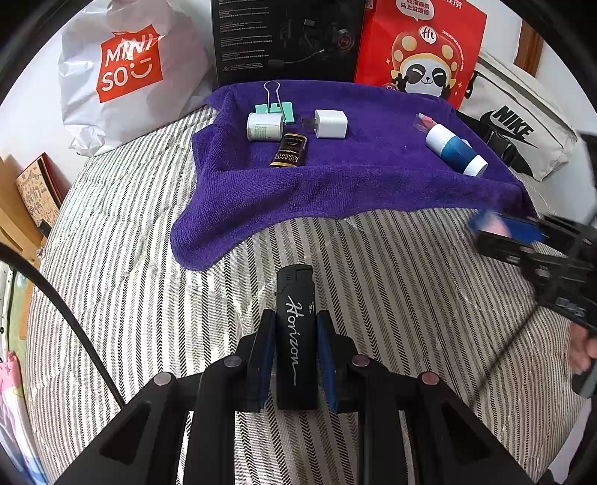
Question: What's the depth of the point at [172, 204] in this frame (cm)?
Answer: 17.1

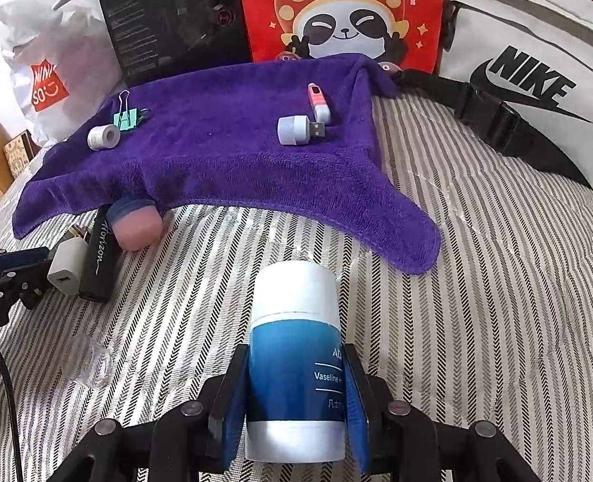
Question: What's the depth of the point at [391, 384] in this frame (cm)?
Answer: 10.9

